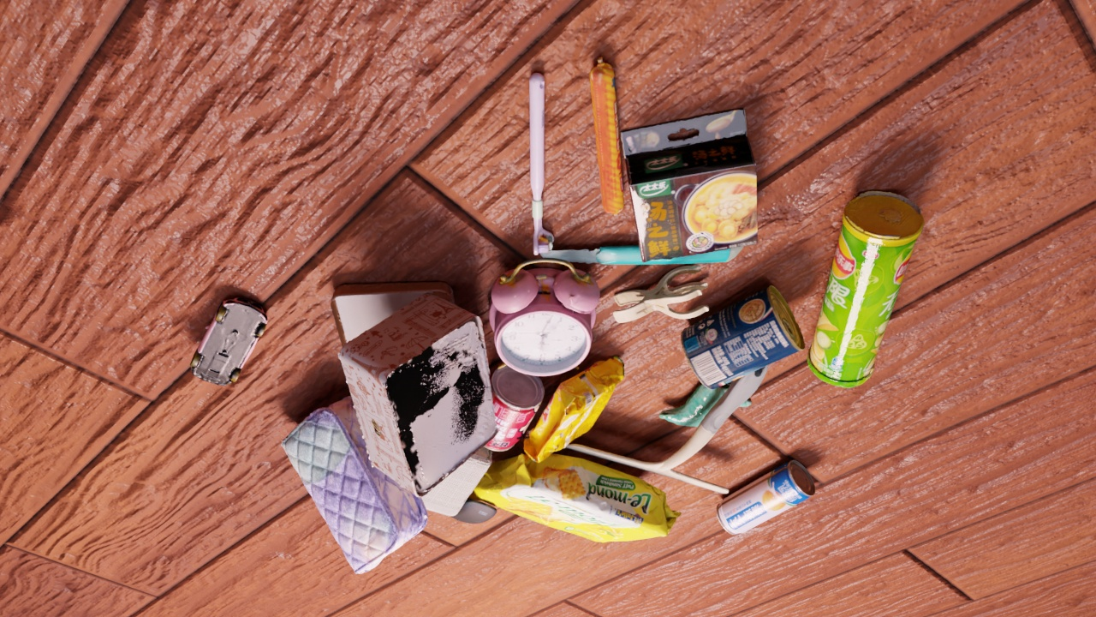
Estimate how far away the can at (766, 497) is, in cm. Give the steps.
Opposite edges: (721, 526), (809, 473)
Actual span ~ 14.2 cm
Apparent span = sqrt((809 - 721)**2 + (526 - 473)**2) = 103 px
Focal length ~ 790 px
Distance = focal length * actual span / apparent span = 790 * 14.2 / 103 = 108.9 cm
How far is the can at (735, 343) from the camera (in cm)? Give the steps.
Opposite edges: (689, 363), (792, 313)
Actual span ~ 12.3 cm
Apparent span = sqrt((792 - 689)**2 + (363 - 313)**2) = 114 px
Distance = focal length * actual span / apparent span = 790 * 12.3 / 114 = 85.2 cm
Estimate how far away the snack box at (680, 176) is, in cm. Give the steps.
Opposite edges: (680, 120), (705, 253)
Actual span ~ 12.6 cm
Apparent span = sqrt((705 - 680)**2 + (253 - 120)**2) = 135 px
Distance = focal length * actual span / apparent span = 790 * 12.6 / 135 = 73.7 cm
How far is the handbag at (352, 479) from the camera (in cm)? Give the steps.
Opposite edges: (305, 418), (398, 549)
Actual span ~ 19.5 cm
Apparent span = sqrt((398 - 305)**2 + (549 - 418)**2) = 161 px
Distance = focal length * actual span / apparent span = 790 * 19.5 / 161 = 95.7 cm
